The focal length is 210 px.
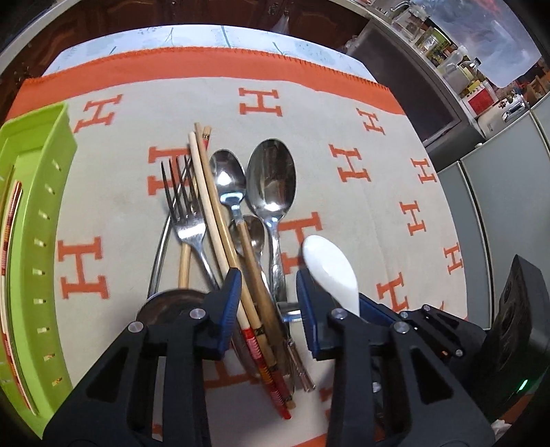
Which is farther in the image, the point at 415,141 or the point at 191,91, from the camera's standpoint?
the point at 415,141

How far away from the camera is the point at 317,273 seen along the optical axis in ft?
0.478

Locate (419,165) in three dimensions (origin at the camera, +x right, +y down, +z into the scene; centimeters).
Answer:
(24.6, -8.3, 27.4)

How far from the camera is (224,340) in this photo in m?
0.070

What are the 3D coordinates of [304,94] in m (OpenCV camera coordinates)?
(0.044, -0.152, 0.231)

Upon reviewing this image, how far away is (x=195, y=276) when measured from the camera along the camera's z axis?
5.21 inches

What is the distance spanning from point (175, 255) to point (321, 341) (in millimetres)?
108

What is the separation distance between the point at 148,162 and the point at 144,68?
5.74 inches

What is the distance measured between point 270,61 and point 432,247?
1.126ft

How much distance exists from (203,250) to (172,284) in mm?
32

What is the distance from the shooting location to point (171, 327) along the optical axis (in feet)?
0.218

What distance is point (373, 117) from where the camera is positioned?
0.271 metres

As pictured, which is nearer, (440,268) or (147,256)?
(147,256)

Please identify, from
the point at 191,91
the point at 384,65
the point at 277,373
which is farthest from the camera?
the point at 384,65

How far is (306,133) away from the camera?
0.676 ft

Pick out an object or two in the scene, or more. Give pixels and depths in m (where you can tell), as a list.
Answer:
- lime-green perforated tray (45, 241)
- smaller steel spoon (228, 179): 0.152 m
- round steel ladle bowl (165, 306): 0.097 m
- large steel spoon (272, 179): 0.153 m
- steel fork (190, 230): 0.134 m
- beige cloth (344, 113): 0.245 m

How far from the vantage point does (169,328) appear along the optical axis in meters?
0.067

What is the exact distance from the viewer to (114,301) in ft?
0.351
